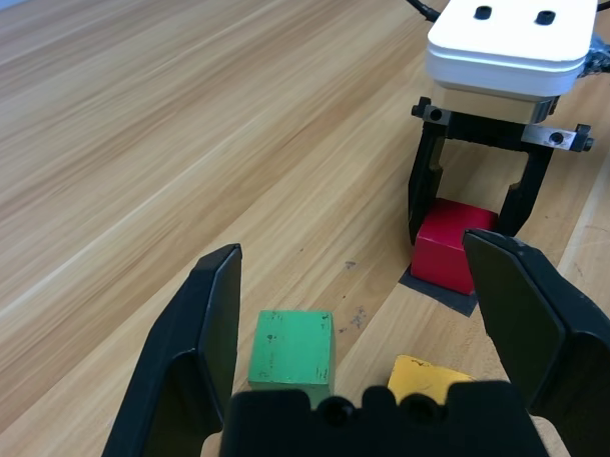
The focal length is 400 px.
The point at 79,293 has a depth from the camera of 28.0 centimeters.
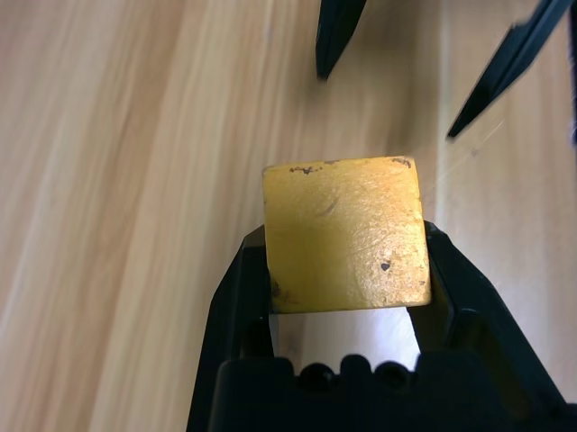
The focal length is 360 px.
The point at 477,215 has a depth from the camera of 23.9 centimeters.
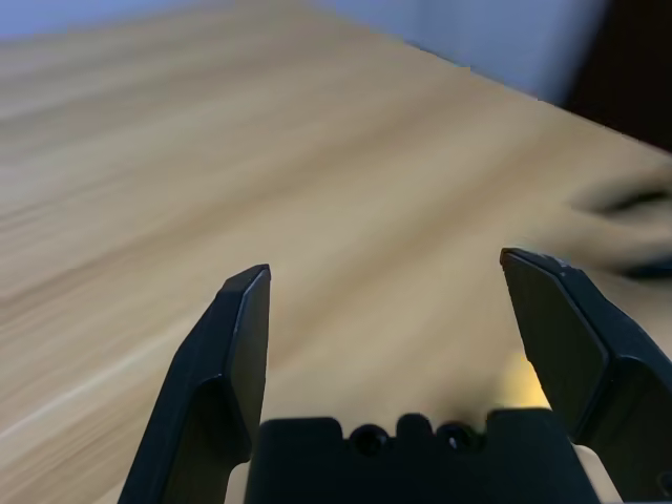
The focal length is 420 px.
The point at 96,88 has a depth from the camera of 62.8 centimeters.
